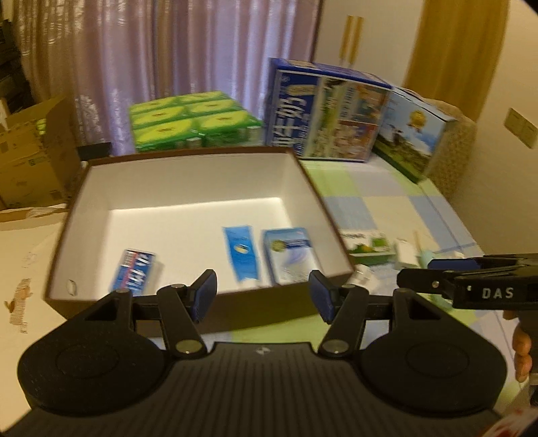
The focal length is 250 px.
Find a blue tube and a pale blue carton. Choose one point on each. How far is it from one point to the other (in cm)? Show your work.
Blue tube: pixel (241, 256), depth ≈ 37.2 cm
Pale blue carton: pixel (290, 253), depth ≈ 35.0 cm
Difference in the image plane ≈ 7.1 cm
Depth difference = 37.2 − 35.0 = 2.2 cm
Distance = √(difference in the image plane² + depth difference²) = √(7.1² + 2.2²) = 7.4 cm
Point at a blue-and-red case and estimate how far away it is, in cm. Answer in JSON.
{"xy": [136, 271], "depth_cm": 30.6}
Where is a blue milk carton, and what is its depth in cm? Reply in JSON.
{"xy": [326, 111], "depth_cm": 50.8}
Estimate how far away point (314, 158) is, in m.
0.60
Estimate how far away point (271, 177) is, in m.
0.45
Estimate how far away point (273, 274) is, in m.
0.34
